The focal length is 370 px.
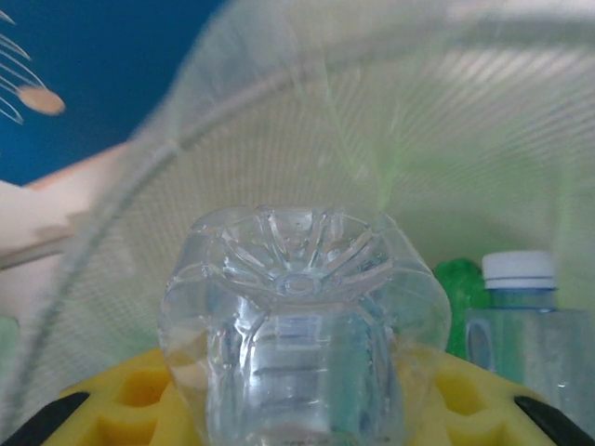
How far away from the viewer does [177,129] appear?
12.5cm

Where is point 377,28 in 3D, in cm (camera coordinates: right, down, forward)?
(2.2, -5.1, 9.5)

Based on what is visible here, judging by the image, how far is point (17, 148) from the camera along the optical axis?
39.4cm

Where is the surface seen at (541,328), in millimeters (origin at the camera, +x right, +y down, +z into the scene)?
(115, 49, 169)

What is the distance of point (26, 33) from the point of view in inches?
10.39

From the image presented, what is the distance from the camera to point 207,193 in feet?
0.471

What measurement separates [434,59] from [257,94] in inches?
2.10

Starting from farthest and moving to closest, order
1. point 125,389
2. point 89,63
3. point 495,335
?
point 89,63 > point 495,335 > point 125,389

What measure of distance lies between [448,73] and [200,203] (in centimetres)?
9.7

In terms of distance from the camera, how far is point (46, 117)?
0.352 m

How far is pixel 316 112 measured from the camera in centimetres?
12.5

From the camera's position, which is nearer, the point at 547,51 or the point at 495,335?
the point at 547,51

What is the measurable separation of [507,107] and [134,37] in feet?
0.890

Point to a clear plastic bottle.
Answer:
(297, 325)

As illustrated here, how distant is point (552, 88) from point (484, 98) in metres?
0.017

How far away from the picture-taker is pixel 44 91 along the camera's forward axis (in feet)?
1.046

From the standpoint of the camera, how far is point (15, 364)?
0.437 feet

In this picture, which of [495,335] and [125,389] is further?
[495,335]
